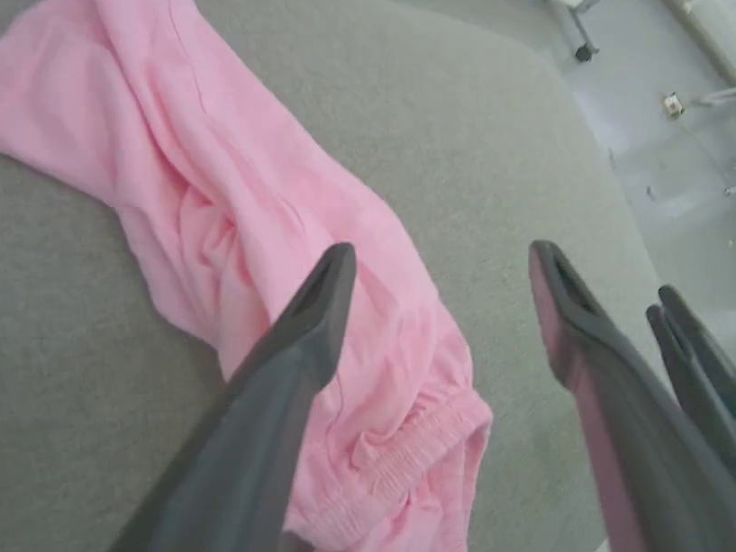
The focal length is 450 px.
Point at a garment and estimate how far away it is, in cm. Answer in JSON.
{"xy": [212, 190], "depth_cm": 18.9}
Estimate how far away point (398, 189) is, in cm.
29.2
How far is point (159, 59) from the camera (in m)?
0.197
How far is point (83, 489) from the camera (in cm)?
14.4
